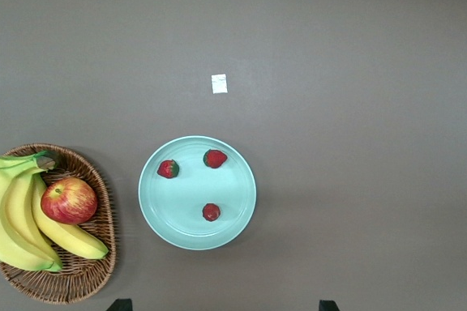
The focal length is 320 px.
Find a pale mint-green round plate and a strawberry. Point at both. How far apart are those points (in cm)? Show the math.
Pale mint-green round plate: at (173, 202), depth: about 55.5 cm
Strawberry: at (214, 158), depth: about 51.7 cm
Difference in the image plane: about 10.7 cm
Depth difference = 55.5 - 51.7 = 3.8 cm
Straight-line distance = sqrt(difference in the image plane^2 + depth difference^2) = sqrt(10.7^2 + 3.8^2) = 11.4 cm
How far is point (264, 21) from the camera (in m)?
0.507
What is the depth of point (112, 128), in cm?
53.2
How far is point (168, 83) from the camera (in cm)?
52.1
